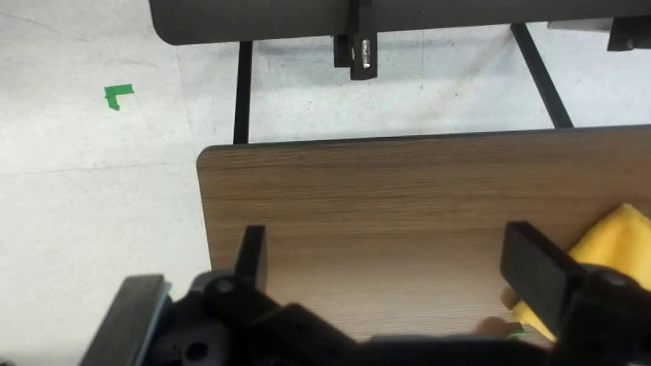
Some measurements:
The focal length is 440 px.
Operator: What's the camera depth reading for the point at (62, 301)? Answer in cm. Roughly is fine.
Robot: 138 cm from the camera.
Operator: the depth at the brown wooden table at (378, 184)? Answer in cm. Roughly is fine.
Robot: Somewhere near 48 cm.
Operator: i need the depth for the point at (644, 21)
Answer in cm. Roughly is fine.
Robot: Depth: 39 cm.
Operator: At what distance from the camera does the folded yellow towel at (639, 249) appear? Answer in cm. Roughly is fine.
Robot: 49 cm.
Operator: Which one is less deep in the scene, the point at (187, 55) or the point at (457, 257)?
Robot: The point at (457, 257) is nearer.
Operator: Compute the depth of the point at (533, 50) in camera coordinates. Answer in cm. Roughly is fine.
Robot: The point at (533, 50) sits about 105 cm away.
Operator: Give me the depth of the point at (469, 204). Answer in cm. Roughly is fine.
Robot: The depth is 49 cm.
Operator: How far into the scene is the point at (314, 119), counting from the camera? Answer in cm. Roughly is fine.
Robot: I'd estimate 119 cm.
